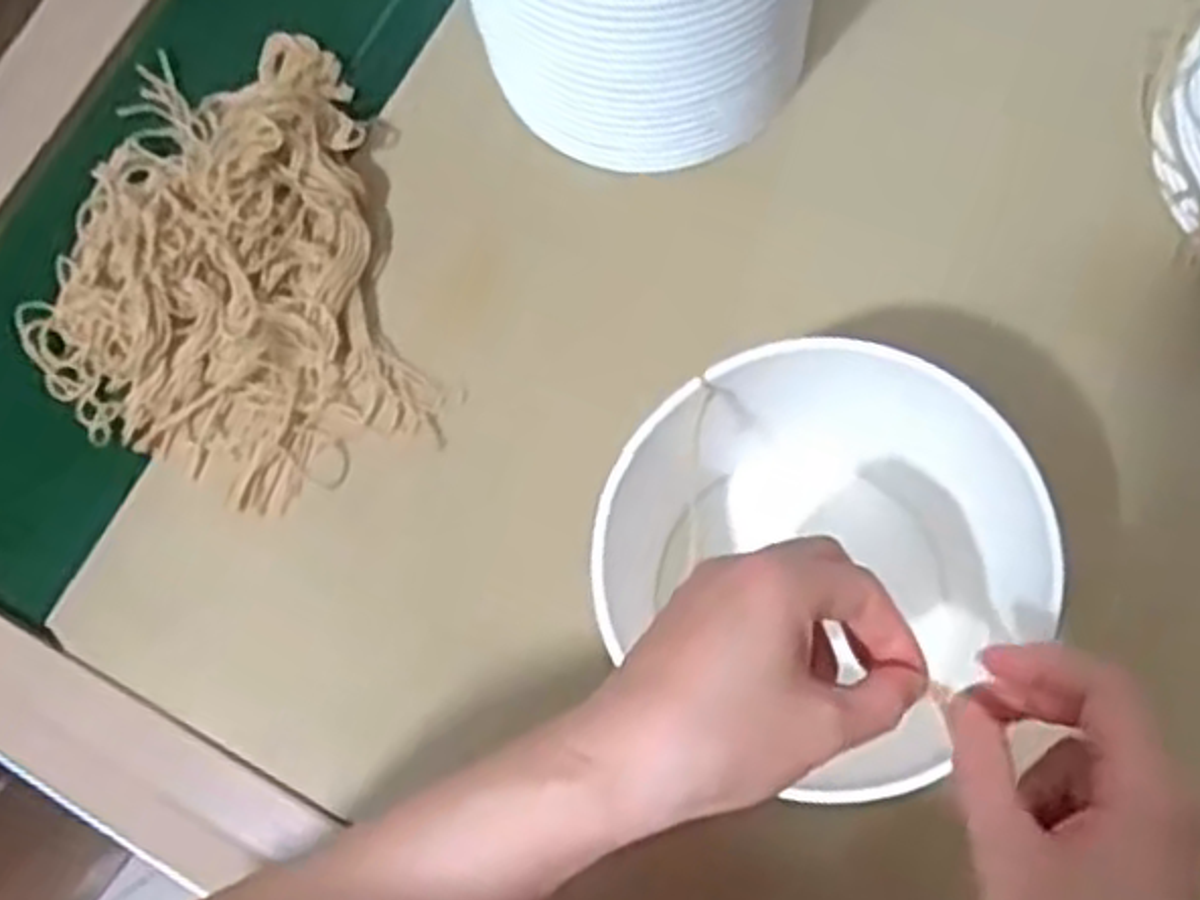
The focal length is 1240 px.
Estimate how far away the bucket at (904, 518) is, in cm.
50.3
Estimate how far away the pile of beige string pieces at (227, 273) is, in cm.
58.8
